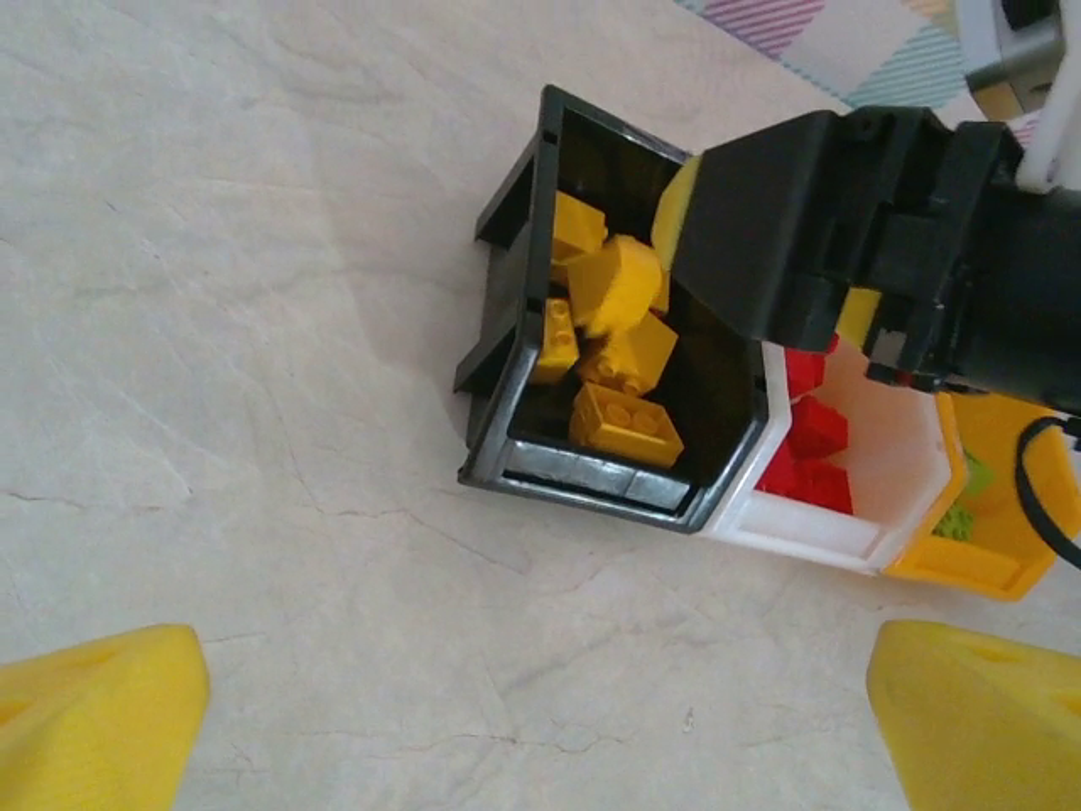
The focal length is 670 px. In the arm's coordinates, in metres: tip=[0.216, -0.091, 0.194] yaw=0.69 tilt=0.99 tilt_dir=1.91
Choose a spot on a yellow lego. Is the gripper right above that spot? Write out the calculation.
Yellow lego: pixel (617, 423)
Where the gripper would land: (299, 700)
Error right in the picture ≈ 0.117 m
Error up in the picture ≈ 0.116 m
Picture right, in the arm's axes = (cos(yaw), sin(yaw)) = (cos(0.69), sin(0.69)) = (0.771, 0.637)
Picture up, in the arm's axes = (-sin(yaw), cos(yaw)) = (-0.637, 0.771)
Move = error right · picture right + error up · picture up = 0.117 · (0.771, 0.637) + 0.116 · (-0.637, 0.771) = (0.016, 0.164) m
New position = tip + move = (0.216, -0.091) + (0.016, 0.164) = (0.232, 0.073) m
Distance to move = √(0.016² + 0.164²) = 0.165 m
Lined up (within 0.02 m)? 0.165 ≥ 0.02, so no
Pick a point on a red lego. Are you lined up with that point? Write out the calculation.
Red lego: pixel (820, 429)
Where the gripper would land: (299, 700)
Error right in the picture ≈ 0.254 m
Error up in the picture ≈ 0.139 m
Picture right, in the arm's axes = (cos(yaw), sin(yaw)) = (cos(0.69), sin(0.69)) = (0.771, 0.637)
Picture up, in the arm's axes = (-sin(yaw), cos(yaw)) = (-0.637, 0.771)
Move = error right · picture right + error up · picture up = 0.254 · (0.771, 0.637) + 0.139 · (-0.637, 0.771) = (0.107, 0.269) m
New position = tip + move = (0.216, -0.091) + (0.107, 0.269) = (0.323, 0.178) m
Distance to move = √(0.107² + 0.269²) = 0.289 m
Lined up (within 0.02 m)? 0.289 ≥ 0.02, so no
